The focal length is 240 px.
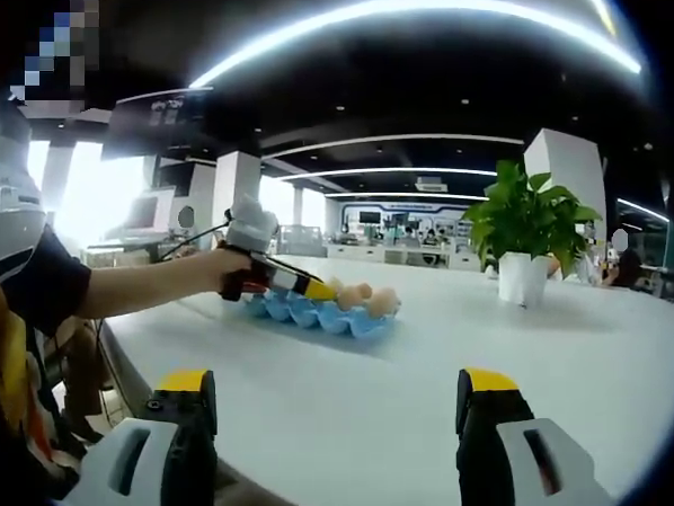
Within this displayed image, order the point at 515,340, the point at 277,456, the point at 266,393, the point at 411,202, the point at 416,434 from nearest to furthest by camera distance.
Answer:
the point at 277,456, the point at 416,434, the point at 266,393, the point at 515,340, the point at 411,202

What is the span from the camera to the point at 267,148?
415.1 centimetres

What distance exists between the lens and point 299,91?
8.156ft

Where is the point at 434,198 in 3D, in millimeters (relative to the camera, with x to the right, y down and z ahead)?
(2409, -1355, 5445)

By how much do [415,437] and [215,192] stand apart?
16.525ft

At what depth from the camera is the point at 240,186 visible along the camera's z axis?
4.246 m

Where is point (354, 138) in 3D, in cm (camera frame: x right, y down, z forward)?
(29.7, -198.7, 376.0)

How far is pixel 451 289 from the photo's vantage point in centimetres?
65.0

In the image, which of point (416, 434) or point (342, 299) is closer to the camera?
point (416, 434)

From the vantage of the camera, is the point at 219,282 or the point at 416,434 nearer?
the point at 416,434

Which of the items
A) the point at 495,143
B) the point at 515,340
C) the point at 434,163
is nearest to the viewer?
the point at 515,340

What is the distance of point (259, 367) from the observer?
225 mm

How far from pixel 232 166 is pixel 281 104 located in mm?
1877

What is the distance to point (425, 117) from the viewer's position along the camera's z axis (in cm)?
287.0

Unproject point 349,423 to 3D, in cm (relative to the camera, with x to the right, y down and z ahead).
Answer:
(1.0, 13.2, 15.1)

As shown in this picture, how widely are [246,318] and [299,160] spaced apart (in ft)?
16.918

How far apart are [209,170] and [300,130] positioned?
98.85 inches

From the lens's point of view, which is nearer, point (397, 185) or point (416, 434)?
point (416, 434)

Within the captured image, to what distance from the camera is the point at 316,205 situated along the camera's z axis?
5658 mm

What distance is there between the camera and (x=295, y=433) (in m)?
0.136

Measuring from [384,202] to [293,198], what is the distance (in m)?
2.226

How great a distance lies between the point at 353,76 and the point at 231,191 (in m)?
3.047

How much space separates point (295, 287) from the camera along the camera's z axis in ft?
1.118
